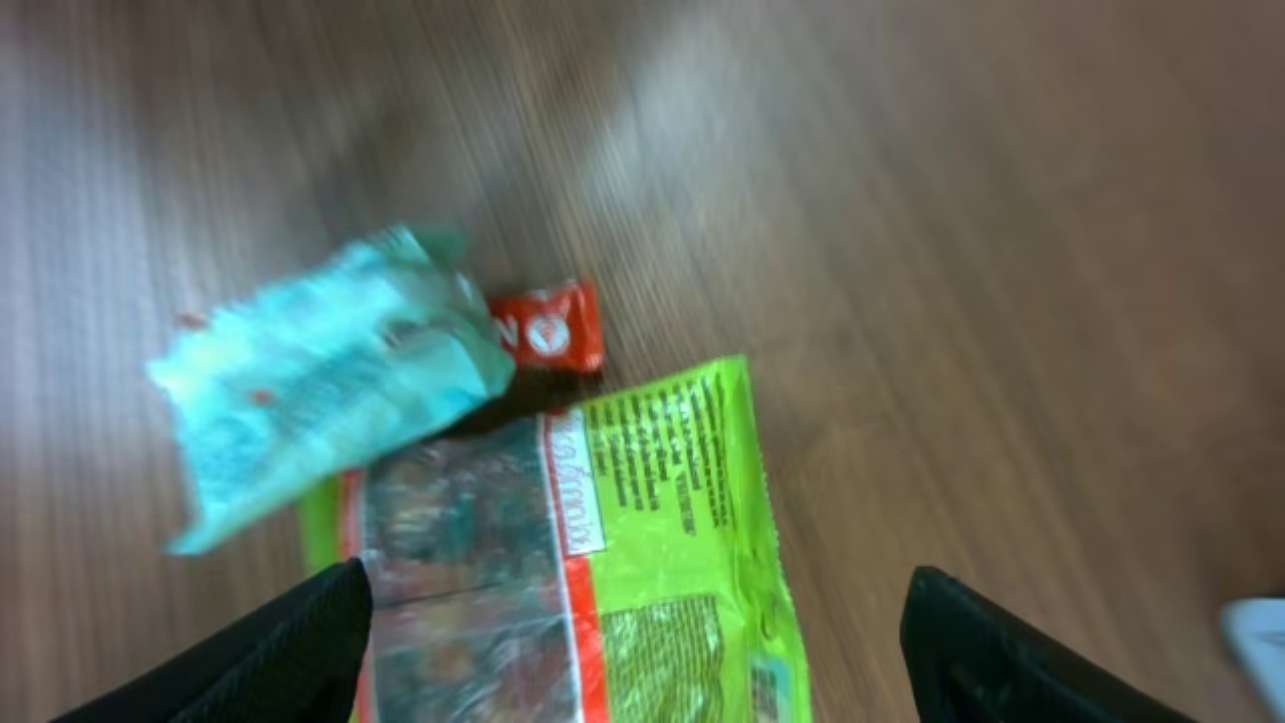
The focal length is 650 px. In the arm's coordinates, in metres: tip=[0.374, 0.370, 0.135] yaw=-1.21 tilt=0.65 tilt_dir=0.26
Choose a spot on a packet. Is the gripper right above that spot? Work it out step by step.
Packet: at (328, 370)
Where the gripper would land: (611, 547)
Error right in the image ≈ -0.091 m
Error up in the image ≈ 0.054 m
Image right, in the arm's axes = (cos(yaw), sin(yaw)) = (cos(-1.21), sin(-1.21)) = (0.353, -0.936)
Image up, in the arm's axes = (-sin(yaw), cos(yaw)) = (0.936, 0.353)
Move = error right × image right + error up × image up = -0.091 × (0.353, -0.936) + 0.054 × (0.936, 0.353) = (0.018, 0.104) m
Goal = tip + move = (0.374, 0.370) + (0.018, 0.104) = (0.392, 0.474) m
Length of the move = √(0.018² + 0.104²) = 0.106 m
Lined up (within 0.02 m)? 0.106 ≥ 0.02, so no
